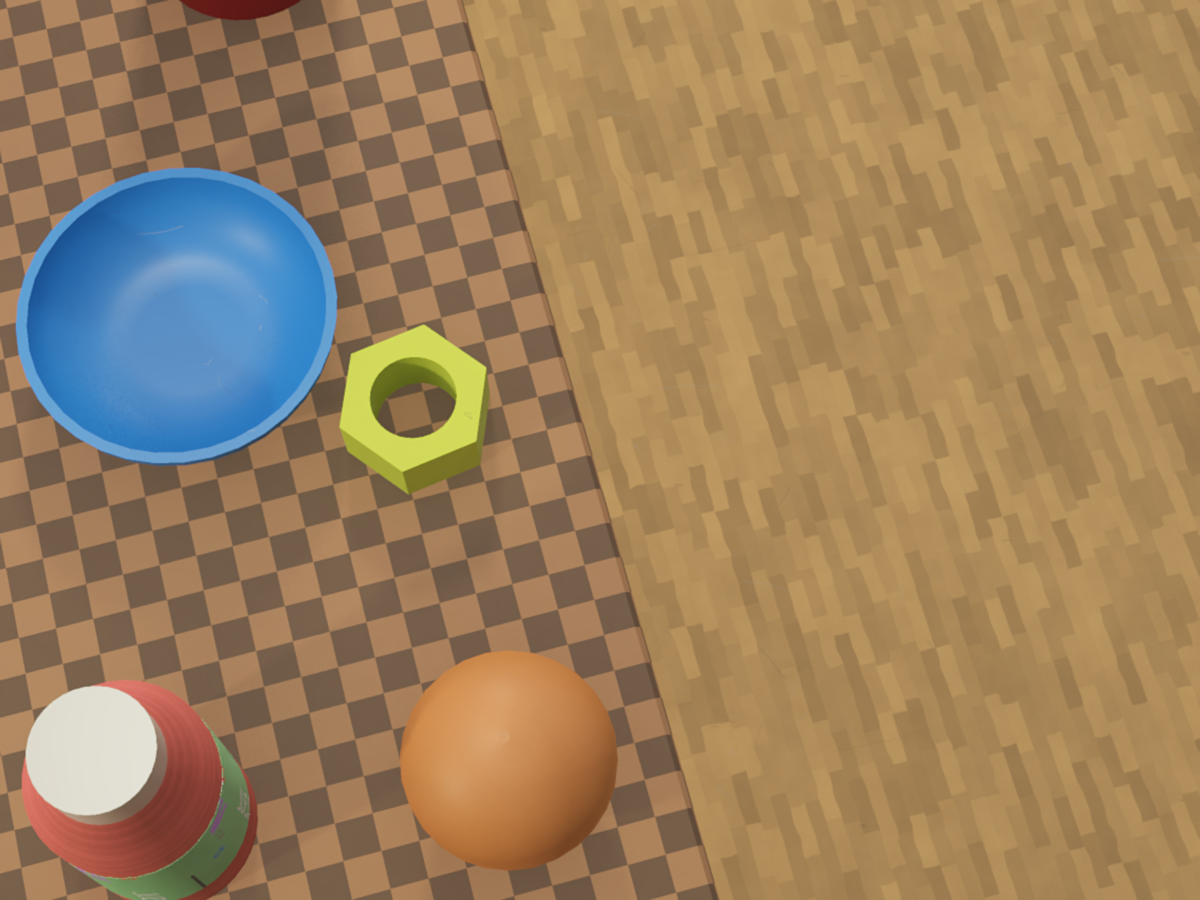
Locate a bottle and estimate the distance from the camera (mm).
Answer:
(138,793), 497 mm

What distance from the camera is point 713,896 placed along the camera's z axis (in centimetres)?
58.2

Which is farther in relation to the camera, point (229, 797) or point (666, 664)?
point (666, 664)

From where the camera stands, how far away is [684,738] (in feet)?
4.170

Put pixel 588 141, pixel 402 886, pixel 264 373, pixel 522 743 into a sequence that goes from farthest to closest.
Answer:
pixel 588 141 → pixel 264 373 → pixel 402 886 → pixel 522 743

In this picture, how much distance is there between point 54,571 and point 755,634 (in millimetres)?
726

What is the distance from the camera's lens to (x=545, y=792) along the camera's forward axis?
1.770 feet

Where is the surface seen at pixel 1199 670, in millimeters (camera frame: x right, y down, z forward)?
(355, 131, 1283)

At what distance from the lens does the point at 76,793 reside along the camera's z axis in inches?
19.51

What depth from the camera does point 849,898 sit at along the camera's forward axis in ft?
4.067

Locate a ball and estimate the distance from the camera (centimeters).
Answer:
[509,760], 53.8 centimeters

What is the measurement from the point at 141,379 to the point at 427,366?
8.4cm

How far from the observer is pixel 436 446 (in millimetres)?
603

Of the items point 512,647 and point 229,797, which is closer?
point 229,797

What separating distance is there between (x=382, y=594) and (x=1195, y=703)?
31.12 inches

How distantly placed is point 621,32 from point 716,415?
27.6 cm

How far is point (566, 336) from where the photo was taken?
1357 millimetres

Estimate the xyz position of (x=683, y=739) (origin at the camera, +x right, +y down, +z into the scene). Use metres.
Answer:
(0.049, 0.170, 1.271)

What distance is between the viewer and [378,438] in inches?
23.79
